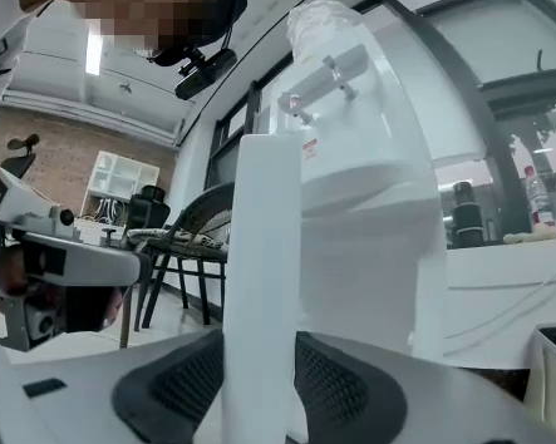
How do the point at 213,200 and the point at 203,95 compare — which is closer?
the point at 213,200

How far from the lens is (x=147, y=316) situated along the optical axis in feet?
2.357

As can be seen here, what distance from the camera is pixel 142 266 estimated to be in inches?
4.48

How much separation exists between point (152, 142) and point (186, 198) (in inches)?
70.89

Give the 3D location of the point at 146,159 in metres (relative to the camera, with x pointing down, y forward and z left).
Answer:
(-1.148, 2.850, 2.279)

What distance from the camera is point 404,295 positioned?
0.705 feet

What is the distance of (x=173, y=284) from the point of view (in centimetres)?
196.3

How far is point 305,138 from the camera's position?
1.314 feet

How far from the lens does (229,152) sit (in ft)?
7.684

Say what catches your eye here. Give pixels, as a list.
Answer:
- water dispenser [364, 216]

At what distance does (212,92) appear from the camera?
7.574 ft

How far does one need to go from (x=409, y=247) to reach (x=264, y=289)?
8.60 inches

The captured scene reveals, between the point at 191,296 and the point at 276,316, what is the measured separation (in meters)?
1.714

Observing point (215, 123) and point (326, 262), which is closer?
point (326, 262)

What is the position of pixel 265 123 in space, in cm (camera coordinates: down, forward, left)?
(-99.8, 182.9, 11.5)

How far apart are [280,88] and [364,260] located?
47.1 cm

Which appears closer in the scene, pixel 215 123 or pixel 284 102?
pixel 284 102

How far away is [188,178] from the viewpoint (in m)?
2.291
